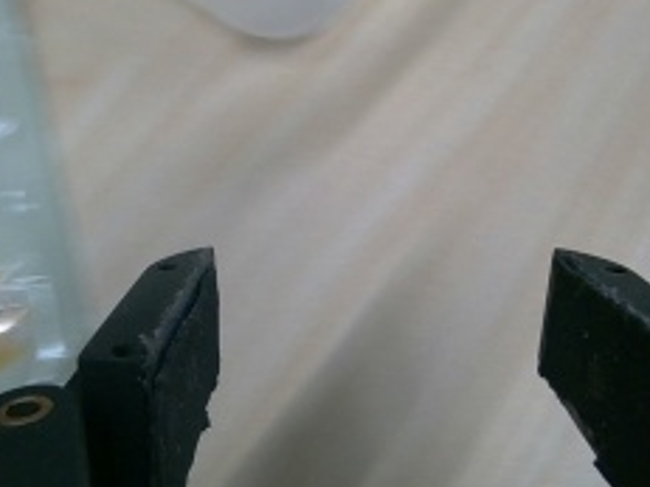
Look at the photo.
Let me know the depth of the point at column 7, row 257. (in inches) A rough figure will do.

Estimated at 6 inches.

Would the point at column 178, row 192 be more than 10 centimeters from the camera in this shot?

Yes

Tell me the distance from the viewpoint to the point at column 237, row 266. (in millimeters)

161 millimeters.

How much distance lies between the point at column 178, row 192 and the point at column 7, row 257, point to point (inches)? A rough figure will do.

2 inches

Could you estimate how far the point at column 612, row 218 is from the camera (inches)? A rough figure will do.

The depth is 7 inches.

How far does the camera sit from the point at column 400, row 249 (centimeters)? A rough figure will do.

The point at column 400, row 249 sits about 17 centimeters away.

